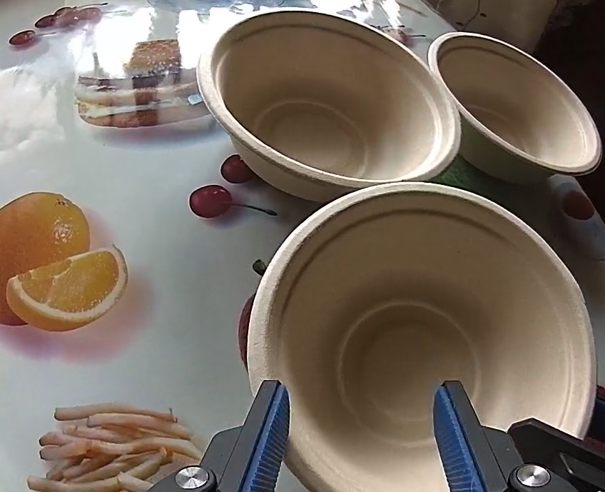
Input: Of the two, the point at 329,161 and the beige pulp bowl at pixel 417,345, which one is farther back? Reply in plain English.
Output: Of the two, the point at 329,161 and the beige pulp bowl at pixel 417,345, the farther is the point at 329,161.
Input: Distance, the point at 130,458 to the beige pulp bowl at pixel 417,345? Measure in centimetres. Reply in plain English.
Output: The vector from the point at 130,458 to the beige pulp bowl at pixel 417,345 has a length of 12.6 centimetres.
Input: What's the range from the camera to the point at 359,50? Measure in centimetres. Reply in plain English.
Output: In this image, the depth of the point at 359,50 is roughly 23.7 centimetres.
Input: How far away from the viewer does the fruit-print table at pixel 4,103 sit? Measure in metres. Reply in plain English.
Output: The fruit-print table at pixel 4,103 lies at roughly 0.203 metres from the camera.
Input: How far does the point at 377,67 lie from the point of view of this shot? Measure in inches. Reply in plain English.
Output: The point at 377,67 sits 9.4 inches from the camera.
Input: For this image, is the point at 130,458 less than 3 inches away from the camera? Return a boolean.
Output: False
